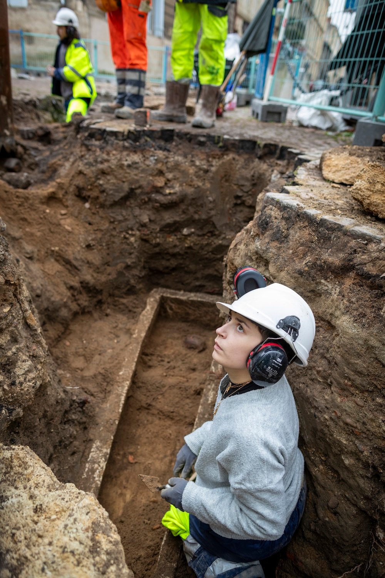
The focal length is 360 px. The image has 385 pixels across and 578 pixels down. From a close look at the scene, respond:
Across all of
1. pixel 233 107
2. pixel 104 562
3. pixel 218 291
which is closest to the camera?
pixel 104 562

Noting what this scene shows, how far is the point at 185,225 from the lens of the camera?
4746 mm

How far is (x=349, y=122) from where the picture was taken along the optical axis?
7184mm

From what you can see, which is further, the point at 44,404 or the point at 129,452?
the point at 129,452

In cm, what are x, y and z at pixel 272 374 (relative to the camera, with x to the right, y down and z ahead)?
(32, 34, 147)

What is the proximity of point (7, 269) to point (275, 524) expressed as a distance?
1801mm

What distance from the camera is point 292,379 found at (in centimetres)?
216

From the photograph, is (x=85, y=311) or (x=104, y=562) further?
(x=85, y=311)

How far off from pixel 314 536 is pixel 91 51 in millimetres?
17312

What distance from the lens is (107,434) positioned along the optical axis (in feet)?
9.50

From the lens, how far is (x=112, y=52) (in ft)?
19.6

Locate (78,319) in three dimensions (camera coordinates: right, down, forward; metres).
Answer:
(-1.31, 0.35, 4.18)

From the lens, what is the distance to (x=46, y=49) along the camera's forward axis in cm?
1381

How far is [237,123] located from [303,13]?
2671mm

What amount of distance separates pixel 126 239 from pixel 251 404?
344 centimetres

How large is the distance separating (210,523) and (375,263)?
1.49 m

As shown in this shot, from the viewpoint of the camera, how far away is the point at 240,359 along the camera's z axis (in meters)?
1.61

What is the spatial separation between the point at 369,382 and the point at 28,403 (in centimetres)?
181

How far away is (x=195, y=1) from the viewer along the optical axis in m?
4.58

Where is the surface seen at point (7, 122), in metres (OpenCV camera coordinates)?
(-2.50, -2.25, 4.89)

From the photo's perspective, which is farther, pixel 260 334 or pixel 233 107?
pixel 233 107

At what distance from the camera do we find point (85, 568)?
1.24 m

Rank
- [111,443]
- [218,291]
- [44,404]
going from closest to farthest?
1. [44,404]
2. [111,443]
3. [218,291]
